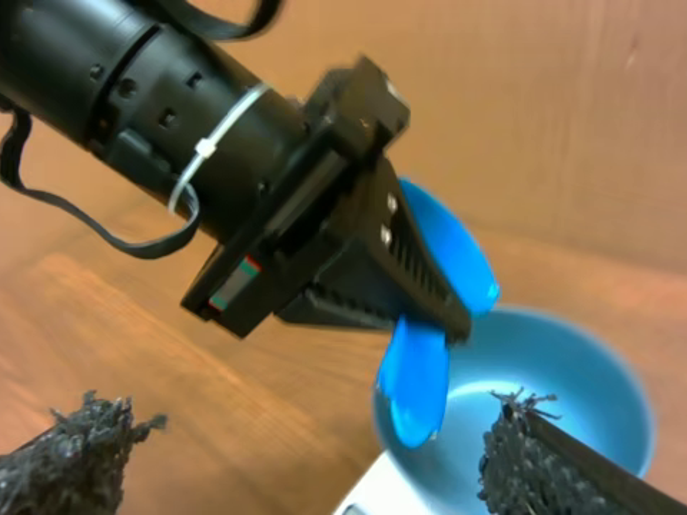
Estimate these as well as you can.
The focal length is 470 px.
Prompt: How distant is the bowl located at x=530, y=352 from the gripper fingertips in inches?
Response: 12.4in

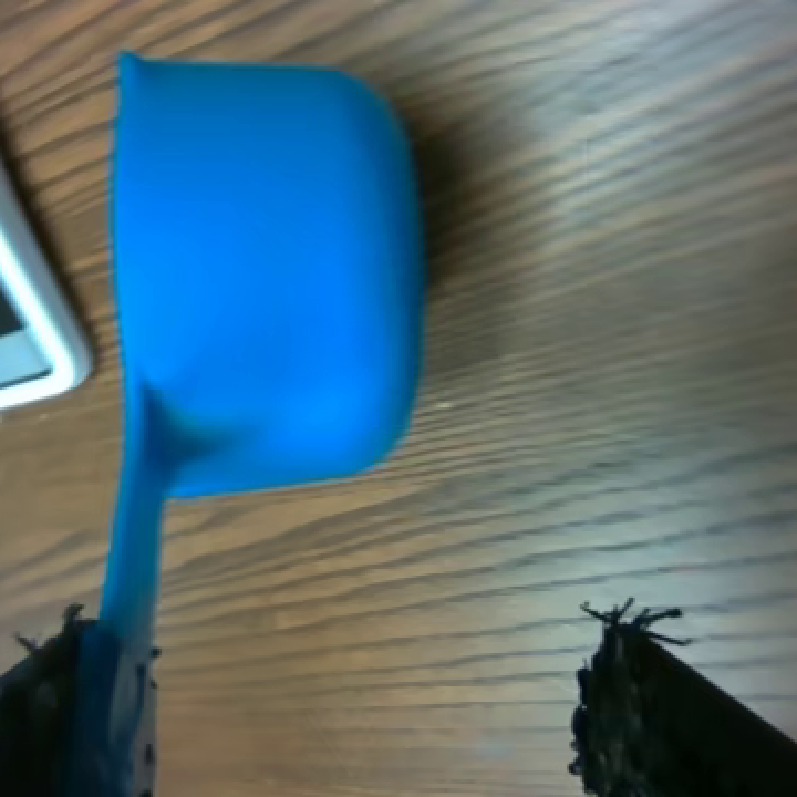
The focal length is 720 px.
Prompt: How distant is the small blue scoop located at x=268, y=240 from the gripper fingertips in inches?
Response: 2.6in

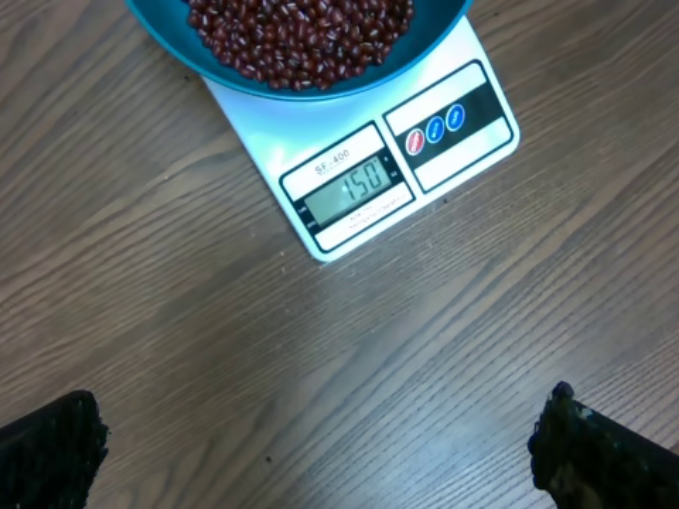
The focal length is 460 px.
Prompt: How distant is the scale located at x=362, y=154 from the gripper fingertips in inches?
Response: 8.2in

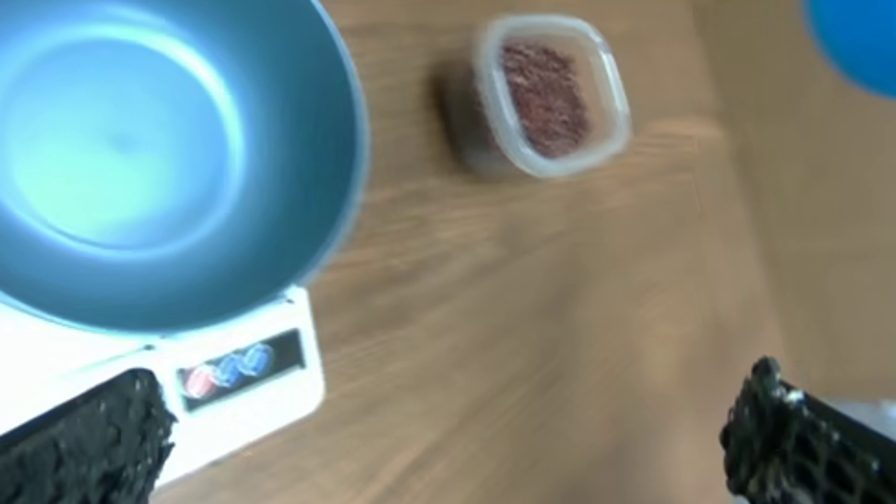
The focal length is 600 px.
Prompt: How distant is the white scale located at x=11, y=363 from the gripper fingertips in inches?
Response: 8.8in

